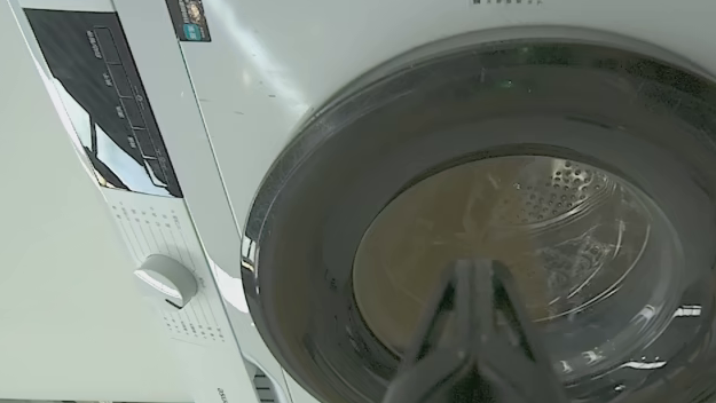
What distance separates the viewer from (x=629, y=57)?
0.330 m

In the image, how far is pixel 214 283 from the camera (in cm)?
56.8

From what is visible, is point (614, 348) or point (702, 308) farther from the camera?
point (614, 348)

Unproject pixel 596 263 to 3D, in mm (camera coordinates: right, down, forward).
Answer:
(237, 61, 535)

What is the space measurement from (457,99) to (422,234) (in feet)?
0.636

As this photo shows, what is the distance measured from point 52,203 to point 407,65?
114.6cm

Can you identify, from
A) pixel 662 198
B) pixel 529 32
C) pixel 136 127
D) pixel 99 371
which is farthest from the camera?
pixel 99 371

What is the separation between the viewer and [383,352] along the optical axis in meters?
0.568

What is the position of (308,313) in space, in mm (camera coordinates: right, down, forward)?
(-44, 101, 524)

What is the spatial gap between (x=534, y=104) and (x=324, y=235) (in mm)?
198

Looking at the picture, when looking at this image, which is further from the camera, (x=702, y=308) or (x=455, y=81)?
(x=702, y=308)

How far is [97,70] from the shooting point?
46.3 cm

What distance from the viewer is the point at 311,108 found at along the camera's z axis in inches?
17.21

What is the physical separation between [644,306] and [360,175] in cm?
32.6

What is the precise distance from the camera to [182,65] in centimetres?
44.0

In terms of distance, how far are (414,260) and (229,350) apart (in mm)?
227

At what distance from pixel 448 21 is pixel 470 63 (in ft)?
0.164

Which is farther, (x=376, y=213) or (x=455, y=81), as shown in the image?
(x=376, y=213)

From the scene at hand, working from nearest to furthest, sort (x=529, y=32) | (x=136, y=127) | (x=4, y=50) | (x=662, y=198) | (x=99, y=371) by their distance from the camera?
(x=529, y=32), (x=662, y=198), (x=136, y=127), (x=4, y=50), (x=99, y=371)

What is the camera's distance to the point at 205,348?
629mm

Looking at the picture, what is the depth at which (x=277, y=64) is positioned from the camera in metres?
0.423

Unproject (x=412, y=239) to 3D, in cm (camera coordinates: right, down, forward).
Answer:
(5.1, 3.6, 53.1)

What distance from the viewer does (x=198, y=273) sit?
56.6 centimetres
